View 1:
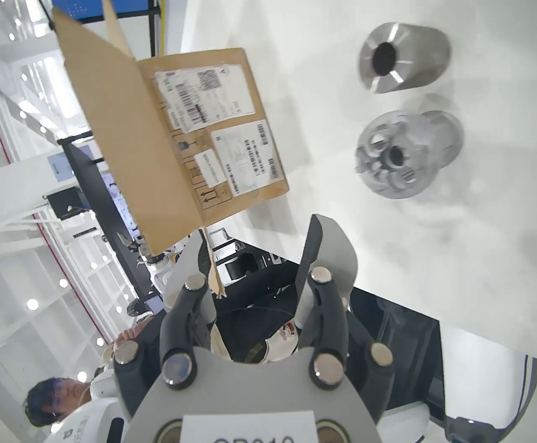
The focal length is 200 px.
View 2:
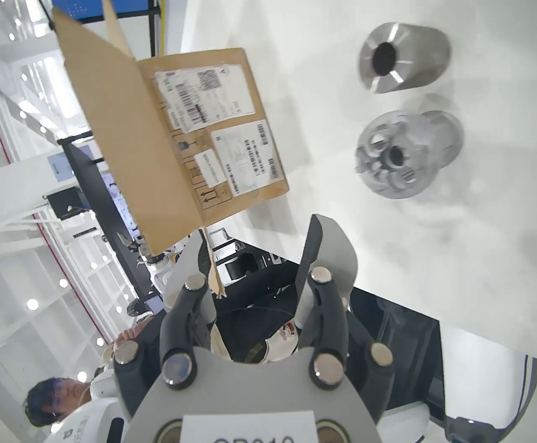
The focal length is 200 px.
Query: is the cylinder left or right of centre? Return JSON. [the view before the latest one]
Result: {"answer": "right"}
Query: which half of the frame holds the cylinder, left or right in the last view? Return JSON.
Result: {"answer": "right"}
